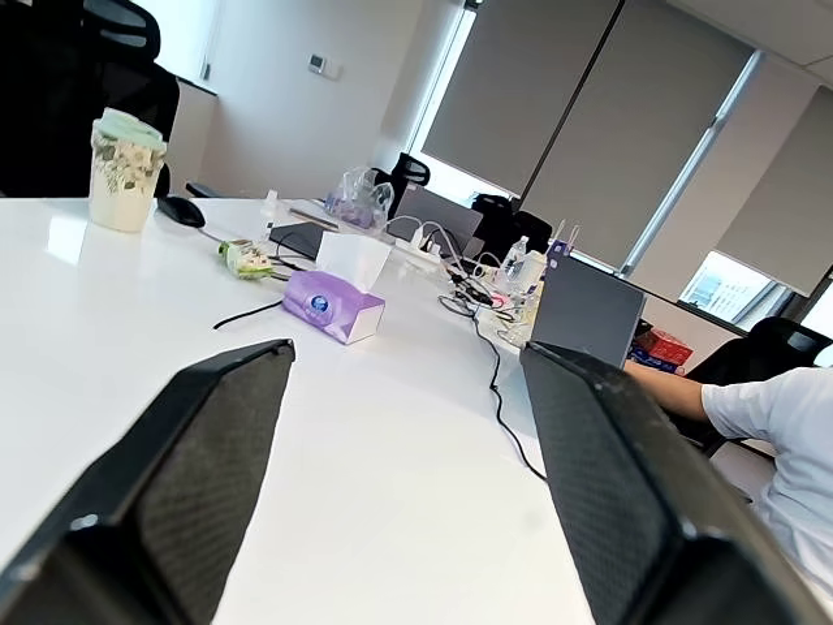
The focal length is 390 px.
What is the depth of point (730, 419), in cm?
79.1
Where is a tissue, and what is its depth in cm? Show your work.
Location: (354, 257)
Endpoints: (322, 242), (380, 270)
Size in the image = √((380 - 322)² + (270 - 242)²) = 64 px
Actual size ≈ 9.9 cm
Distance = focal length · actual size / size in the image = 390 · 9.9 / 64 = 60.3 cm
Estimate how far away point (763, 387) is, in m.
0.768
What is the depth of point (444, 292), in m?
1.102
